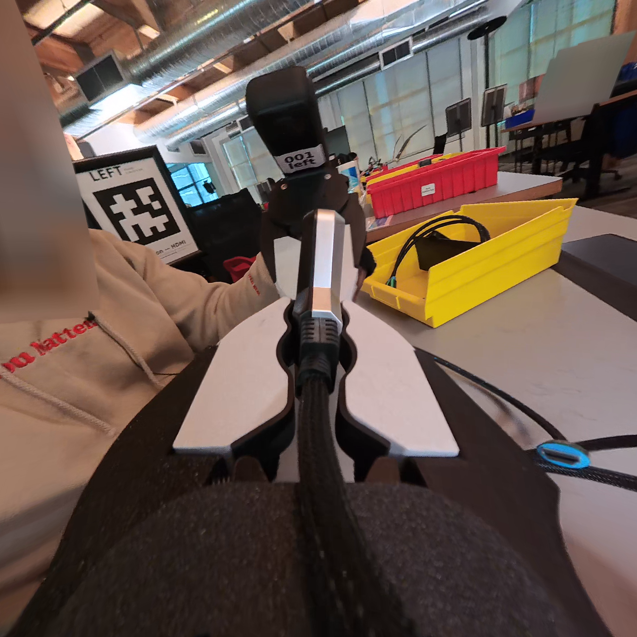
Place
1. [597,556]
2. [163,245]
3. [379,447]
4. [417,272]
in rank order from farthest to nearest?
[163,245] → [417,272] → [597,556] → [379,447]

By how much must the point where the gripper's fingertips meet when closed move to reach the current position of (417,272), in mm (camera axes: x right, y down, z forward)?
(217, -92, 441)

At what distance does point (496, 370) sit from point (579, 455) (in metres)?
0.125

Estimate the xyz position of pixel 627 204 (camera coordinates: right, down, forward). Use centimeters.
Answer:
(257.0, -94.6, 222.5)

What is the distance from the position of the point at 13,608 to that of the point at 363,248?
1.466 feet

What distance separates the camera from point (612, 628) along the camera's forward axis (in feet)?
0.457

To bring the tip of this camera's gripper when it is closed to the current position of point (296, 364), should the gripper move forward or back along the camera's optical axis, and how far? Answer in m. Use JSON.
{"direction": "back", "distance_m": 0.030}

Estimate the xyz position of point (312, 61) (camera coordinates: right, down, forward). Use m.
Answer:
(-0.100, -4.443, 4.621)

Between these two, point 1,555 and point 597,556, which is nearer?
point 597,556

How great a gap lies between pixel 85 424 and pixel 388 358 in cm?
36.5

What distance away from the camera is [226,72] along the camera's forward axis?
4.782m

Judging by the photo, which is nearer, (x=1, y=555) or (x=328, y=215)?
(x=328, y=215)

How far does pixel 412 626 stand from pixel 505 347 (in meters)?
0.365

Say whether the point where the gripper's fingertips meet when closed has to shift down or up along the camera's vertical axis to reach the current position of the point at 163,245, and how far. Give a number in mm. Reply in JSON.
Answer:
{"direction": "up", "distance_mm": 205}

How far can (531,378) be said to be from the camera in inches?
11.11

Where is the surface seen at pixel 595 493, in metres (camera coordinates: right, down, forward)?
(0.194, 0.122, 0.187)

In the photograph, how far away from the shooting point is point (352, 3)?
4124mm

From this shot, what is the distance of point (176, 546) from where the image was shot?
1.73 inches

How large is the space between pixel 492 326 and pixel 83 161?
0.925m

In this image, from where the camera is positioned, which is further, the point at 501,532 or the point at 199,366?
the point at 199,366

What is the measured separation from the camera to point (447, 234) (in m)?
0.587

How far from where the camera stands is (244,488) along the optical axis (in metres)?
0.052

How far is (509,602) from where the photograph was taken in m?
0.040

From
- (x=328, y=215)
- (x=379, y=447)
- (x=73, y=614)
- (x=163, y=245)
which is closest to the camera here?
(x=73, y=614)

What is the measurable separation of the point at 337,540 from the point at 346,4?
6316 mm

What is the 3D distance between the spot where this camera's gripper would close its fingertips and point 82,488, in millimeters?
321

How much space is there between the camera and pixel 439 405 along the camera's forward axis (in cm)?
7.4
